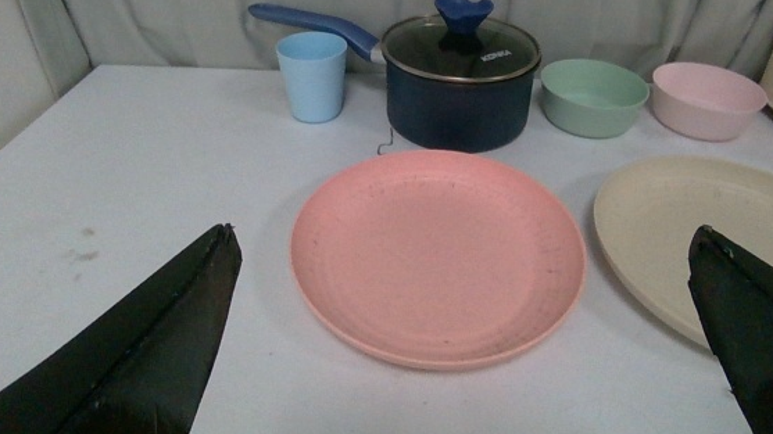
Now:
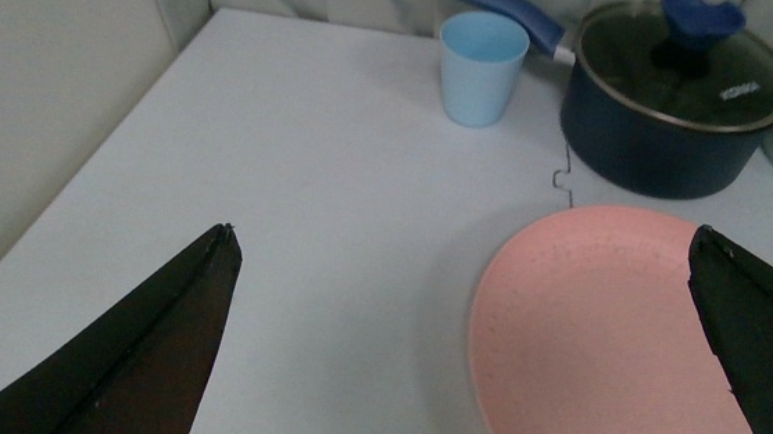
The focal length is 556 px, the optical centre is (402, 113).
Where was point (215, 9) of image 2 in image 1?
[95, 65]
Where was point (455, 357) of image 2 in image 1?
[288, 268]
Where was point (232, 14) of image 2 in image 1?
[110, 68]
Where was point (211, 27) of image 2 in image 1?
[90, 78]
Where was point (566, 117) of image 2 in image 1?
[389, 106]
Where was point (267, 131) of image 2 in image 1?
[137, 143]
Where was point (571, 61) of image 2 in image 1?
[382, 58]
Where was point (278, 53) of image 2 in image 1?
[151, 91]
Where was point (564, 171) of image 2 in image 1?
[387, 144]
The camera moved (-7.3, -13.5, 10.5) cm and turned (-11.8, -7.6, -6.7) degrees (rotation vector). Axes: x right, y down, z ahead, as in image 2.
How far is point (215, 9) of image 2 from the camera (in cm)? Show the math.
Same point in image 1: (95, 65)
Lens distortion: small
With the camera's turn undone = (95, 65) rotated by (11.8, 7.6, 6.7) degrees = (188, -79)
Disparity in y = -79 - 9 = -88 px
Pixels from centre = -79 - 113 = -192 px
Depth = (focal length × move down - pixels from centre × move ahead) / disparity = (556 × (-13.5) - (-192) × 10.5) / (-88) = (-7506 - (-2016)) / (-88) = -5490 / (-88) = 62.4 cm
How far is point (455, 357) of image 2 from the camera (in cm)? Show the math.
Same point in image 1: (288, 268)
Lens distortion: small
With the camera's turn undone = (288, 268) rotated by (11.8, 7.6, 6.7) degrees = (356, 139)
Disparity in y = 139 - 357 = -218 px
Pixels from centre = 139 - 113 = 26 px
Depth = (focal length × move down - pixels from centre × move ahead) / disparity = (556 × (-13.5) - 26 × 10.5) / (-218) = (-7506 - 273) / (-218) = -7779 / (-218) = 35.7 cm
